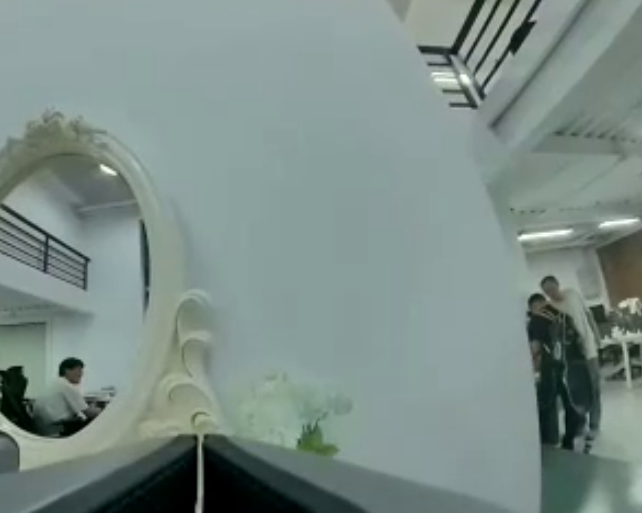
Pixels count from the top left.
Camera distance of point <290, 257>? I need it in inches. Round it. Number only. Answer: 22
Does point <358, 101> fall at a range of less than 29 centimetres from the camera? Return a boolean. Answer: False
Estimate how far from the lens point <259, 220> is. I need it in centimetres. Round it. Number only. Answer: 57
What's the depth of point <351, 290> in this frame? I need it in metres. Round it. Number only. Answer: 0.57
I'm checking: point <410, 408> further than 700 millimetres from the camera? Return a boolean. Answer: False
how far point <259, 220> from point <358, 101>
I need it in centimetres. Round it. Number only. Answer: 37
